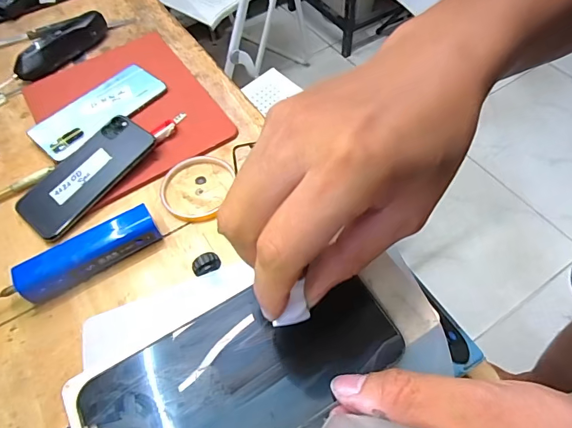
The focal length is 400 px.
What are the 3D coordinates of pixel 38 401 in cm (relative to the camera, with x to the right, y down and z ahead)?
(-20.3, 15.4, 33.1)

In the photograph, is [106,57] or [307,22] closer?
[106,57]

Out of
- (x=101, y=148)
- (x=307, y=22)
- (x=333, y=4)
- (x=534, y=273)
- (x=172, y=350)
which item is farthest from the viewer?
(x=333, y=4)

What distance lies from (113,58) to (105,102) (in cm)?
10.9

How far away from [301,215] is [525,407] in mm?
115

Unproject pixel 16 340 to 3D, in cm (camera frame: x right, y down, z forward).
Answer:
(-24.1, 11.3, 36.0)

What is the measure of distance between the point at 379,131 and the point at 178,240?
0.999 feet

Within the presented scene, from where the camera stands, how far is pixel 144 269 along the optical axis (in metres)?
0.394

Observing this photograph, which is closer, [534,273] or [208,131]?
[208,131]

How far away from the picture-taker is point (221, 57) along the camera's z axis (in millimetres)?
1733

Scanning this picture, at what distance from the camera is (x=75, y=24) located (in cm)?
55.3

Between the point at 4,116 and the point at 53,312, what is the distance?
0.294 meters

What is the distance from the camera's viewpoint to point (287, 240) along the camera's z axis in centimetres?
15.1

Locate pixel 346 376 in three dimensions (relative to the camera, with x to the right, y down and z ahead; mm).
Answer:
(29, 79, 197)

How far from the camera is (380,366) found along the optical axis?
0.205 meters

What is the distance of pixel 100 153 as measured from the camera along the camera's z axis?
1.468 ft

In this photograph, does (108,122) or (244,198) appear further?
(108,122)

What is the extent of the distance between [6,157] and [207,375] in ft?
1.385

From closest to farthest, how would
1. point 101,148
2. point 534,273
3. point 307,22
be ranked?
point 101,148, point 534,273, point 307,22

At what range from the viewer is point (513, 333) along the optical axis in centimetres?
102.8

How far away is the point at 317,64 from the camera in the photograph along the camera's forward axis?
1606 mm

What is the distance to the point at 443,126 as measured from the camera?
6.45 inches

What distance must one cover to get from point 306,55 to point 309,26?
15.3cm
